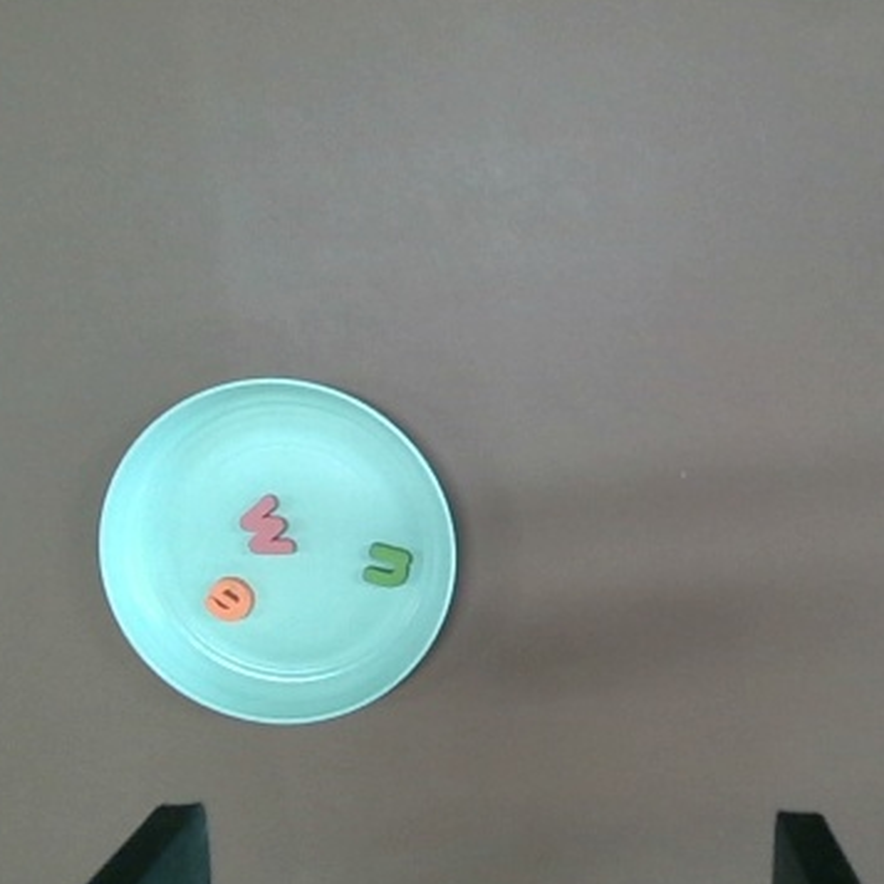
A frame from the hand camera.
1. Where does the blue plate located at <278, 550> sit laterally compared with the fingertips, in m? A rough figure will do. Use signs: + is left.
0.15
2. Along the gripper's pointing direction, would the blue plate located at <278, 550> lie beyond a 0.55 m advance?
No.
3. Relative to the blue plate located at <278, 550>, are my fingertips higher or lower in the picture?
Lower.
